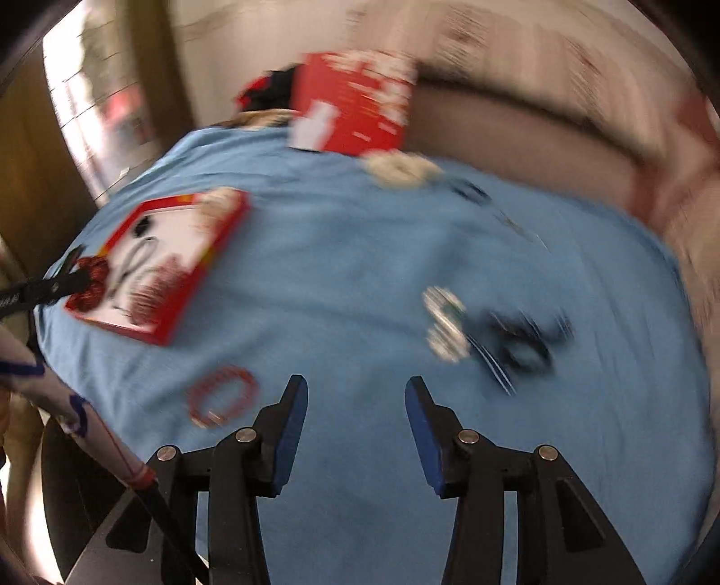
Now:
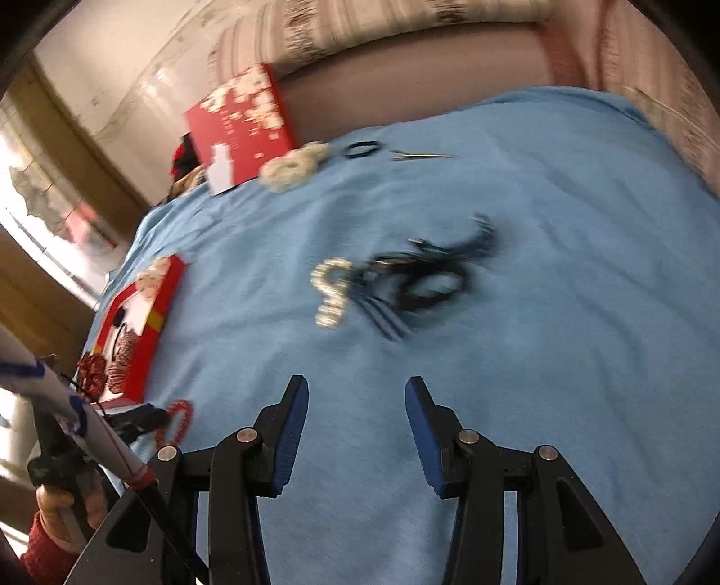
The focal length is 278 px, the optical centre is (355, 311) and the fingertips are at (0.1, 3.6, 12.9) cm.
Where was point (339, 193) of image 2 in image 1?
[452, 227]
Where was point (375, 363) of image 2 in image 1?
[478, 403]
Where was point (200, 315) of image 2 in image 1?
[273, 277]
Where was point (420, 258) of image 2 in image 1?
[525, 332]
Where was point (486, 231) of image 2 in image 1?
[566, 330]
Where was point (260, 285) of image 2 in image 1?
[359, 279]
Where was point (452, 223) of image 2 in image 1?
[542, 309]
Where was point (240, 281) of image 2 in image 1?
[332, 262]
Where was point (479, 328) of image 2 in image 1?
[549, 402]
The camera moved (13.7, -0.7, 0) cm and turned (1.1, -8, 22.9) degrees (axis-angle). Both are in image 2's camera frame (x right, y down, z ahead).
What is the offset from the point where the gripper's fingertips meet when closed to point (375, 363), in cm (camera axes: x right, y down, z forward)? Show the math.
In image 1: (478, 403)
Lens distortion: too large to triangulate
Estimated depth ≈ 18.9 cm
Right of the camera = (x - centre x) * depth / focal length = (375 - 355) * 18.9 / 278 = 1.4 cm
Down from the camera = (y - centre y) * depth / focal length = (363 - 311) * 18.9 / 278 = 3.5 cm
From the fingertips = (right, down, depth) - fingertips = (1.4, 3.5, 18.9) - (0.1, 3.6, 12.9) = (1.3, -0.1, 6.0) cm
Between the fingers? no
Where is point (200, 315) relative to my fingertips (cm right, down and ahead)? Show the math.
In image 1: (273, 277)
Lens distortion: too large to triangulate
Estimated depth ≈ 30.7 cm
Right of the camera ≈ -19.2 cm
Down from the camera ≈ 0.5 cm
From the fingertips = (right, down, depth) - fingertips = (-19.2, 0.5, 30.7) - (0.1, 3.6, 12.9) = (-19.3, -3.1, 17.8) cm
Between the fingers? no
